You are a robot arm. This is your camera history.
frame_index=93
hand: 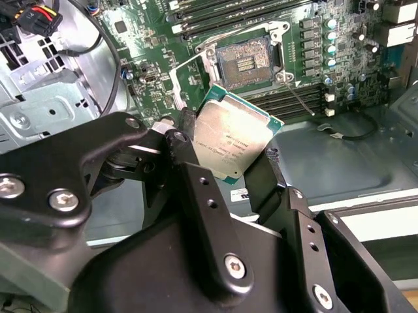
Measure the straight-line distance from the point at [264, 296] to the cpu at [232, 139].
approx 9.0 centimetres
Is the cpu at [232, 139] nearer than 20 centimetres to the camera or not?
Yep.
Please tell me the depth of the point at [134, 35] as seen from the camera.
Close to 27.8 centimetres.
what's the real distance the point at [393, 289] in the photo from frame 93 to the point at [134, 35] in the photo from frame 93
That's roughly 29.7 centimetres.
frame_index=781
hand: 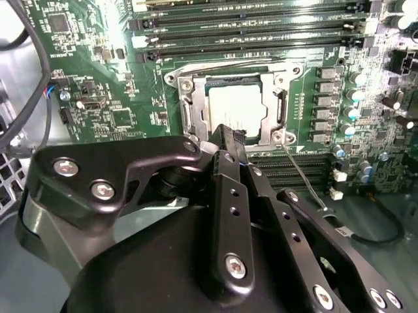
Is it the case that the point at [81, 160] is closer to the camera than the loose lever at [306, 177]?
Yep.
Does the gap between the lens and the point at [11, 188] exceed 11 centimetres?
Yep.
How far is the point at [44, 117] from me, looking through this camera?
23.2 centimetres, roughly.
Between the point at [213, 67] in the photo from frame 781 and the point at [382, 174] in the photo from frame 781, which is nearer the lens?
Going with the point at [213, 67] in the photo from frame 781.
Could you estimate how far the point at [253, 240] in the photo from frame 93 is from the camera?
Roughly 8.5 centimetres.
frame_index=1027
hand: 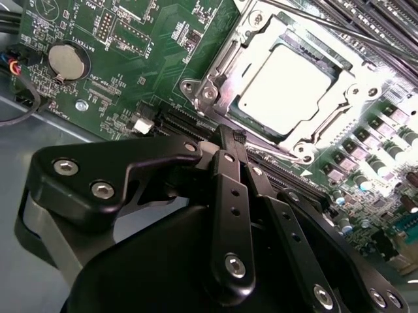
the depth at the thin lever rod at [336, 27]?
Its depth is about 13.2 centimetres.
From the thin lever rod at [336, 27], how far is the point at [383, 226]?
My estimate is 16.6 centimetres.
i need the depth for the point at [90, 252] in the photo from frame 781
Maybe 6.5 centimetres.
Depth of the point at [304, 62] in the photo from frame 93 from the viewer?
28.7 centimetres, roughly.
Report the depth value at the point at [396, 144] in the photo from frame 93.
That's 25.7 centimetres.
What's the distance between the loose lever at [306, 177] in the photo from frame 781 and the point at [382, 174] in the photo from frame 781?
6.9 centimetres
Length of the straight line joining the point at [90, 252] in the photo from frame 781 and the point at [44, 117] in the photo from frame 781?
I get 21.4 centimetres.
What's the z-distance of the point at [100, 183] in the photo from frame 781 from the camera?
Close to 7.2 centimetres.
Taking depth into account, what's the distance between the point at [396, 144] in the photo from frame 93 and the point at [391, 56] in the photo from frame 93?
That's roughly 9.9 centimetres.
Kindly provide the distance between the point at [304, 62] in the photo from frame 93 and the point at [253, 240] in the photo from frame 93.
Around 25.8 centimetres, point to point.
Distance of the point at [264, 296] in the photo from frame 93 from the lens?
I'd say 6.8 centimetres.
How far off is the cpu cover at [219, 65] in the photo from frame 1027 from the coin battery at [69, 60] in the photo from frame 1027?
Best guess: 8.5 centimetres.
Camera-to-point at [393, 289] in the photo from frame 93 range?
Somewhere near 8.6 centimetres.
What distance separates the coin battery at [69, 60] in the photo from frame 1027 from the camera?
Roughly 14.4 centimetres.
